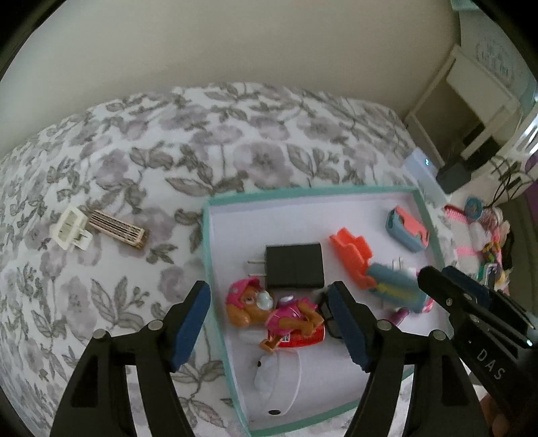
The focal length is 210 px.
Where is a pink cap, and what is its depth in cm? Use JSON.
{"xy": [236, 290], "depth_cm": 15.9}
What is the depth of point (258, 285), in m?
0.166
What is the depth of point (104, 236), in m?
0.185
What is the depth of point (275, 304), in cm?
16.7
